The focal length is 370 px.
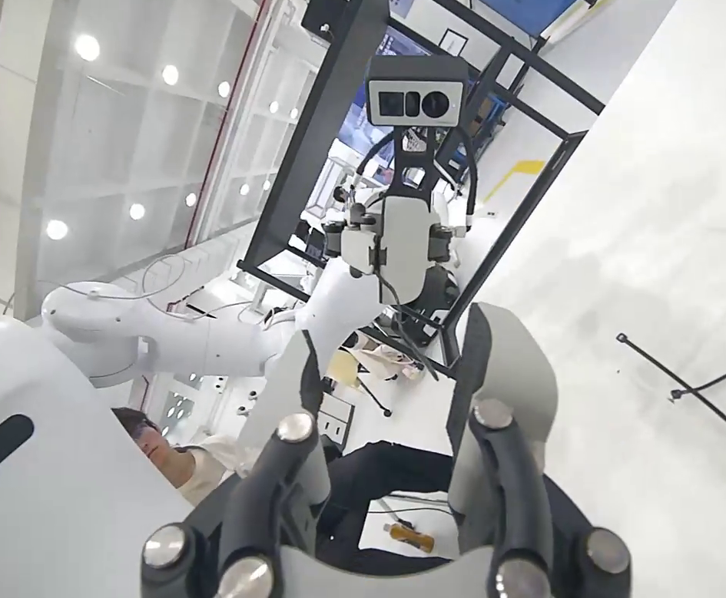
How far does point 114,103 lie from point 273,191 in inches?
88.72

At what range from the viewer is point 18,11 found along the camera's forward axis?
169.1 cm

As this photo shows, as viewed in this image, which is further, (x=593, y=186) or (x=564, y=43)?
(x=564, y=43)

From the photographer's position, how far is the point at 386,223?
19.6 cm

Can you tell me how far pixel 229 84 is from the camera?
3284 mm

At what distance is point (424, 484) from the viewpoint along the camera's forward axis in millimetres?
859

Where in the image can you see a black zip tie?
(723, 417)

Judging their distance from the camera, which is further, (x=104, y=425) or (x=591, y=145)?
(x=591, y=145)

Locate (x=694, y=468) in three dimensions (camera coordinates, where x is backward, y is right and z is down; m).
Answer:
(-0.180, 0.180, 0.093)

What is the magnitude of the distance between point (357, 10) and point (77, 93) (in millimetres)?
2172

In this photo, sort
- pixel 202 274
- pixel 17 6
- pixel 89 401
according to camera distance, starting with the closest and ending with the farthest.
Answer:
1. pixel 89 401
2. pixel 17 6
3. pixel 202 274

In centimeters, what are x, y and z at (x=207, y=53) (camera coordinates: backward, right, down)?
(-287.7, -116.7, -182.6)

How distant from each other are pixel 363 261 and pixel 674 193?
27.8 cm

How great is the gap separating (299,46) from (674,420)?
3.560 m

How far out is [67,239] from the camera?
2.587m

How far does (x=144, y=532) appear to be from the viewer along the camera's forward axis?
14.24 inches

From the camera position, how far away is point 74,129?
2222 mm

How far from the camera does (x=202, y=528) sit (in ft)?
0.244
